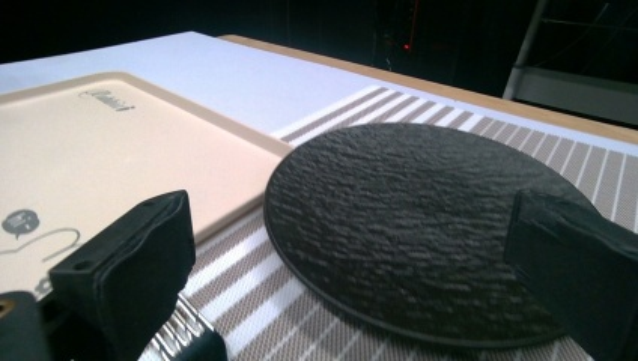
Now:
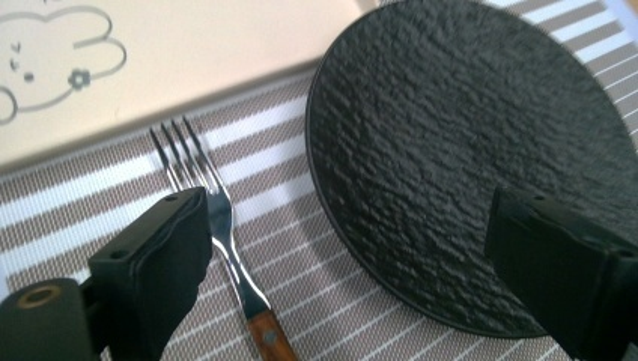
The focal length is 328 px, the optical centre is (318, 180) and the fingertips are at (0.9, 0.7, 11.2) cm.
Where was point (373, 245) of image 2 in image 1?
[376, 305]
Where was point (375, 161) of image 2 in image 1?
[344, 244]
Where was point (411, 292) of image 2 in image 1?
[438, 332]
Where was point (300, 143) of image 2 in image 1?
[272, 261]
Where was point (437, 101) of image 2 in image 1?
[372, 189]
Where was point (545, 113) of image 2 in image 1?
[458, 166]
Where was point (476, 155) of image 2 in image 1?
[426, 210]
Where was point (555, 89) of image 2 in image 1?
[453, 150]
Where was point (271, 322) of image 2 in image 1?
out of view
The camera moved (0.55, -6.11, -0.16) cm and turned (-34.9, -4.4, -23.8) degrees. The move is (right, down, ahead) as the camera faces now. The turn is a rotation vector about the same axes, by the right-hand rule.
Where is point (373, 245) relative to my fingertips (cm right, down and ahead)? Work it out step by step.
Same point in image 1: (376, 305)
Lens distortion: small
Corrected for the turn = (376, 305) rotated by (34.9, 4.4, 23.8) degrees = (386, 122)
Shift in y = 122 - 245 = -123 px
Pixels from centre = 122 - 180 = -58 px
Depth = (focal length * move down - pixels from centre * move ahead) / shift = (328 * (-6.11) - (-58) * (-0.16)) / (-123) = (-2004.08 - 9.28) / (-123) = -2013.36 / (-123) = 16.4 cm
Right of the camera = (x - centre x) * depth / focal length = (373 - 318) * 16.4 / 328 = 2.7 cm
Down from the camera = (y - centre y) * depth / focal length = (245 - 180) * 16.4 / 328 = 3.2 cm
Offset = (right, down, depth) - fingertips = (2.7, 3.2, 16.4) - (0.9, 0.7, 11.2) = (1.8, 2.5, 5.2) cm
Between the fingers? no
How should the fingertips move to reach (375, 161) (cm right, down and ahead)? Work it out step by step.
Same point in image 1: (344, 244)
Lens distortion: small
Corrected for the turn = (344, 244) rotated by (34.9, 4.4, 23.8) degrees = (386, 53)
Shift in y = 53 - 161 = -108 px
Pixels from centre = 53 - 180 = -127 px
Depth = (focal length * move down - pixels from centre * move ahead) / shift = (328 * (-6.11) - (-127) * (-0.16)) / (-108) = (-2004.08 - 20.32) / (-108) = -2024.4 / (-108) = 18.7 cm
Right of the camera = (x - centre x) * depth / focal length = (375 - 318) * 18.7 / 328 = 3.2 cm
Down from the camera = (y - centre y) * depth / focal length = (161 - 180) * 18.7 / 328 = -1.1 cm
Offset = (right, down, depth) - fingertips = (3.2, -1.1, 18.7) - (0.9, 0.7, 11.2) = (2.3, -1.8, 7.5) cm
Between the fingers? no
